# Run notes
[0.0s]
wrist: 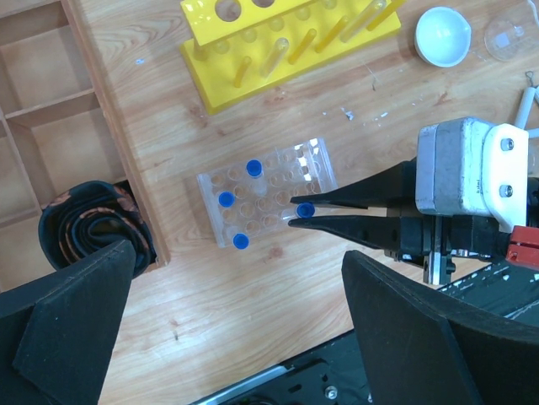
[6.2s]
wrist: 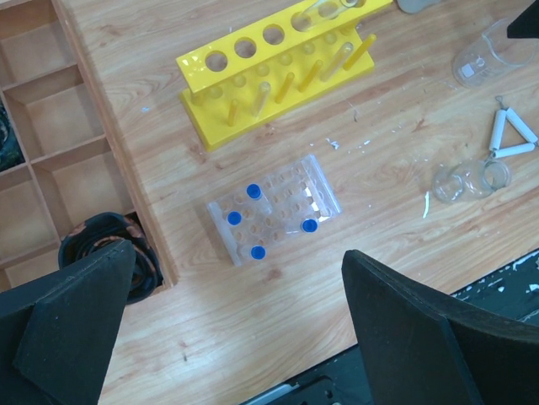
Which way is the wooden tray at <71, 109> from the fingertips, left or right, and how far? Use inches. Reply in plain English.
Probably 7.8 inches to the left.

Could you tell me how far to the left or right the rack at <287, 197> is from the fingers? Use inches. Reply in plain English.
Roughly 2.1 inches to the right for the rack at <287, 197>.

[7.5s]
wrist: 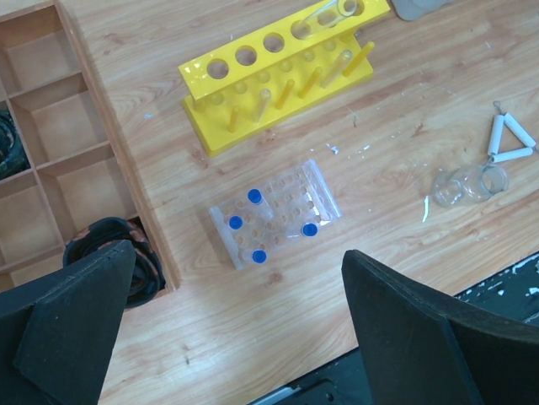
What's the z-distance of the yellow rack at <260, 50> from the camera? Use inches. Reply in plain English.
Estimated at 14.2 inches.

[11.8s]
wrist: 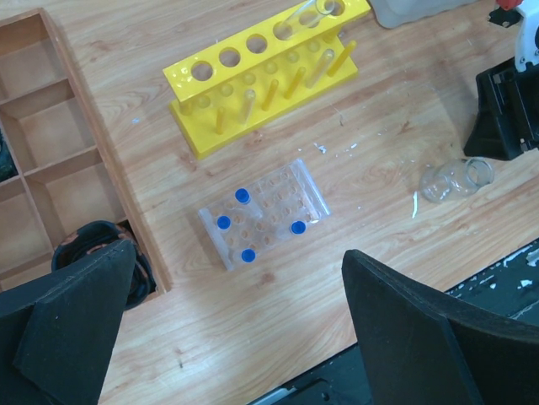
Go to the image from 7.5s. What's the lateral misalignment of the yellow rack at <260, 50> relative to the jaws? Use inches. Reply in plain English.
Roughly 0.7 inches to the right for the yellow rack at <260, 50>.

